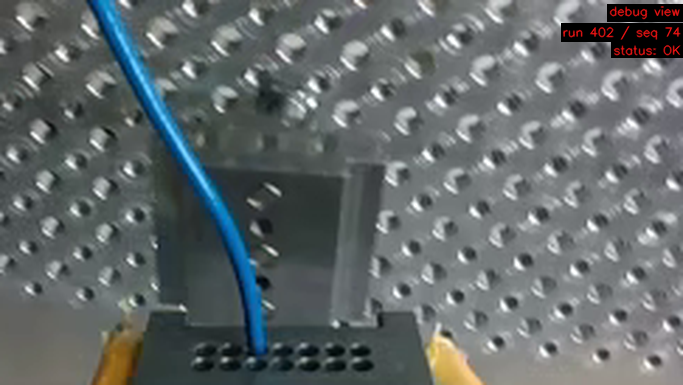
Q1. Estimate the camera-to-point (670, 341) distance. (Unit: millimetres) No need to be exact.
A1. 332 mm.

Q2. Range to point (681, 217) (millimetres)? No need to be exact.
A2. 300 mm.

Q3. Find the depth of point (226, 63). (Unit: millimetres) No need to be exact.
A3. 267 mm.

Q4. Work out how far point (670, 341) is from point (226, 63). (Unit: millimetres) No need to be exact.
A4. 199 mm.

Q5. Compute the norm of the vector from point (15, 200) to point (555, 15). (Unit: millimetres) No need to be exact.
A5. 192 mm.

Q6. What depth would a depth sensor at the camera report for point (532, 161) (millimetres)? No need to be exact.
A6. 287 mm.

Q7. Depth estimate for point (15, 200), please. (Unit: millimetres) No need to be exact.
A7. 297 mm.

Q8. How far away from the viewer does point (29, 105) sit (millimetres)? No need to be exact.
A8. 275 mm.

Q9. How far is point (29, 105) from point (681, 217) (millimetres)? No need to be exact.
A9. 223 mm.

